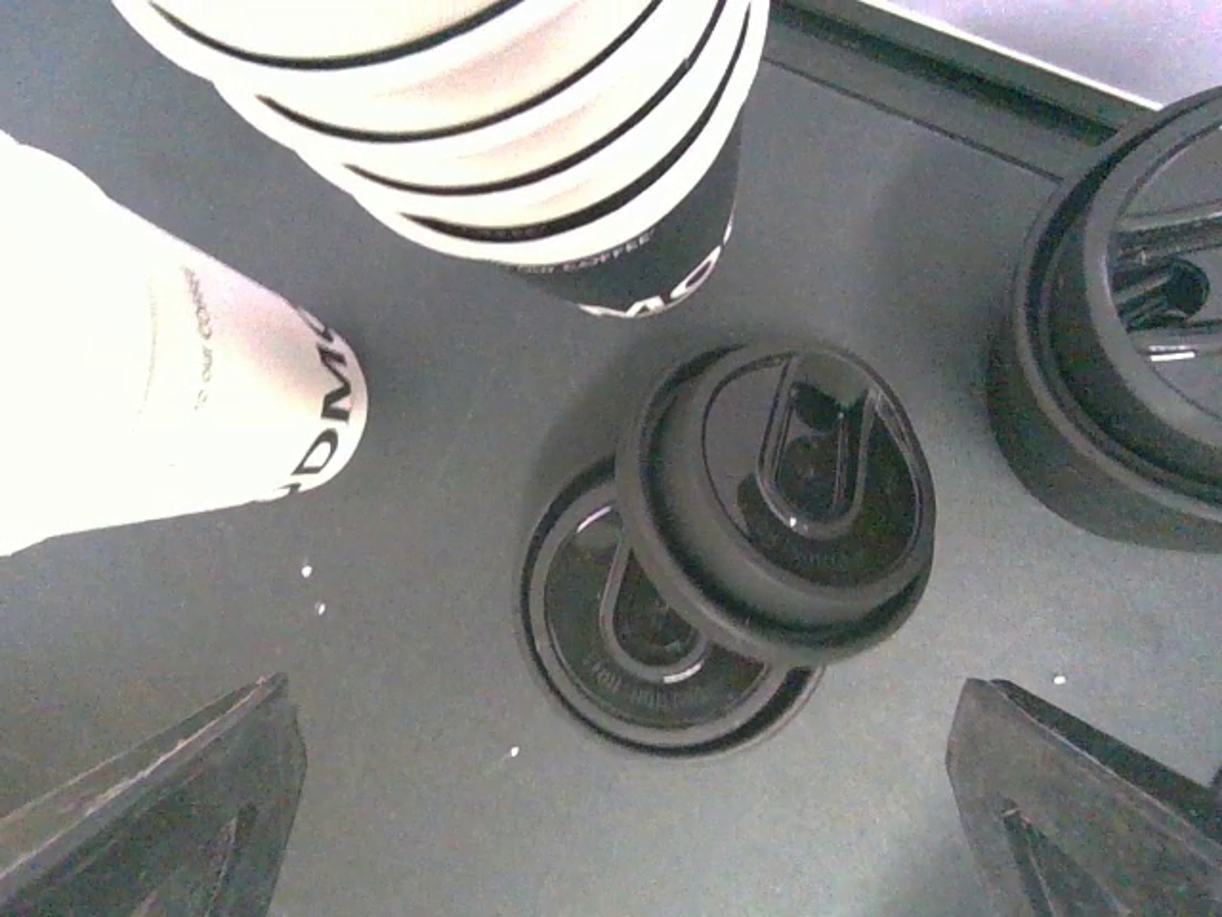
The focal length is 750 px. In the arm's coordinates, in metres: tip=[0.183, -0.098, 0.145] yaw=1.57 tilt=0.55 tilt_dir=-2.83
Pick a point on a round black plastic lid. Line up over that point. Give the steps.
Round black plastic lid: pixel (625, 660)
Where the gripper would land: (686, 626)
Error right in the picture ≈ -0.018 m
Error up in the picture ≈ -0.011 m
Picture right, in the arm's axes = (cos(yaw), sin(yaw)) = (cos(1.57), sin(1.57)) = (0.001, 1.000)
Picture up, in the arm's axes = (-sin(yaw), cos(yaw)) = (-1.000, 0.001)
Move = error right × picture right + error up × picture up = -0.018 × (0.001, 1.000) + (-0.011) × (-1.000, 0.001) = (0.011, -0.018) m
Goal = tip + move = (0.183, -0.098) + (0.011, -0.018) = (0.194, -0.116) m
Length of the move = √(0.011² + (-0.018)²) = 0.021 m
Lined up already (within 0.02 m)? 0.021 ≥ 0.02, so no
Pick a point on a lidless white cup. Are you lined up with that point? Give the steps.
Lidless white cup: pixel (188, 392)
Where the gripper would land: (686, 626)
Error right in the picture ≈ -0.107 m
Error up in the picture ≈ 0.054 m
Picture right, in the arm's axes = (cos(yaw), sin(yaw)) = (cos(1.57), sin(1.57)) = (0.001, 1.000)
Picture up, in the arm's axes = (-sin(yaw), cos(yaw)) = (-1.000, 0.001)
Move = error right × picture right + error up × picture up = -0.107 × (0.001, 1.000) + 0.054 × (-1.000, 0.001) = (-0.054, -0.107) m
Goal = tip + move = (0.183, -0.098) + (-0.054, -0.107) = (0.129, -0.205) m
Length of the move = √((-0.054)² + (-0.107)²) = 0.120 m
Lined up (within 0.02 m)? 0.120 ≥ 0.02, so no
